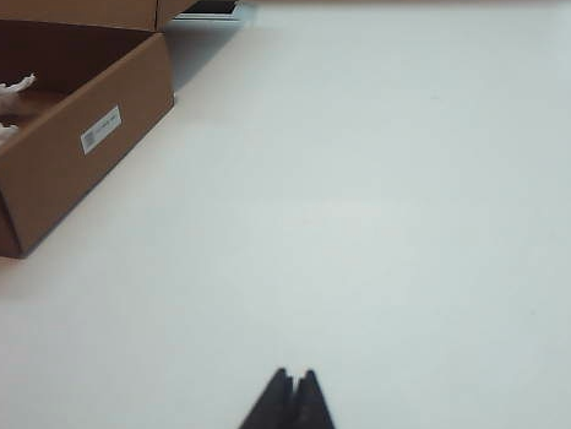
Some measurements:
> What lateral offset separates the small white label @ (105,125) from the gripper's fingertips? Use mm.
153 mm left.
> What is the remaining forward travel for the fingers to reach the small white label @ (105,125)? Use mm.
260 mm.
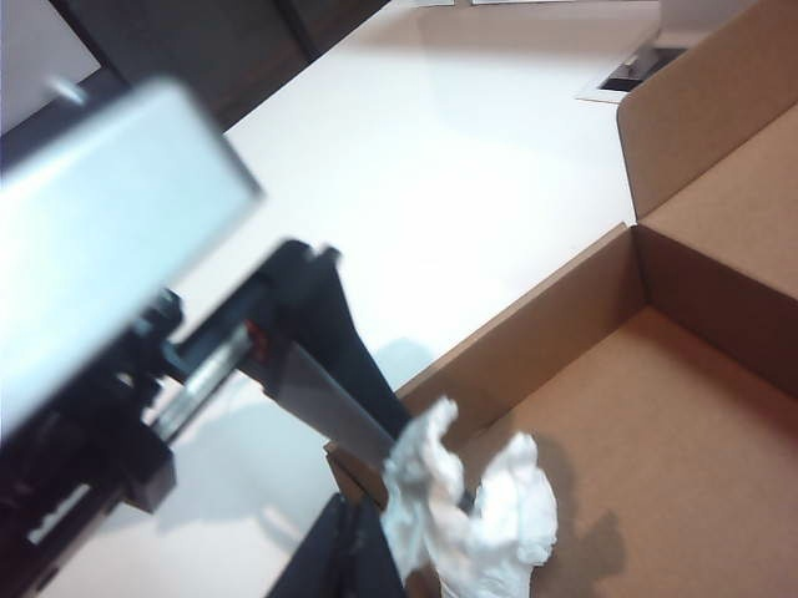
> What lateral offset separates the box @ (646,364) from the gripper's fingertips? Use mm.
128 mm right.
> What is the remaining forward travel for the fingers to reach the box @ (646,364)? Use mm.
170 mm.
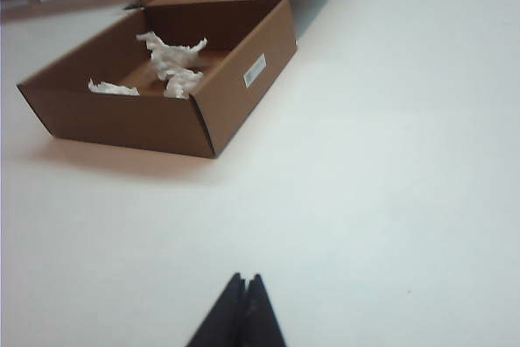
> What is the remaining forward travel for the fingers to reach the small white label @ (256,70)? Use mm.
282 mm.
